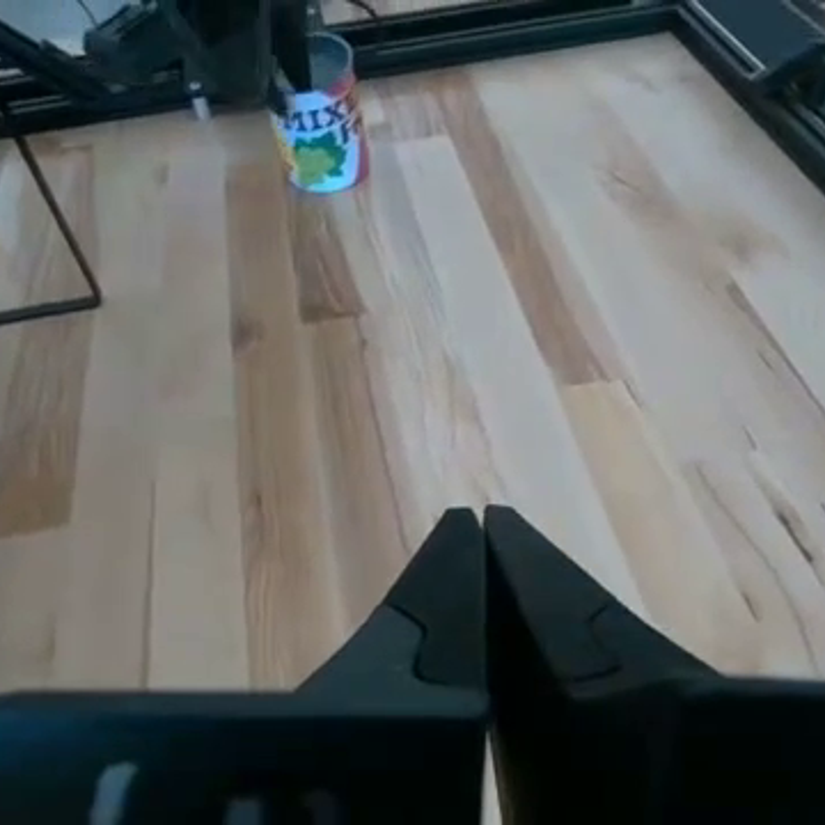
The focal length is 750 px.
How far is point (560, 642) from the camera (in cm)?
6.7
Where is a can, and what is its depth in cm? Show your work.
Position in the image: (319, 127)
Edges: (273, 120), (355, 107)
Size in the image = sqrt((355 - 273)^2 + (120 - 107)^2) = 83 px
Real size ≈ 5.6 cm
Depth = focal length * real size / size in the image = 750 * 5.6 / 83 = 50.6 cm
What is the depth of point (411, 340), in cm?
44.6
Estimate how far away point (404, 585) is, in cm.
7.9
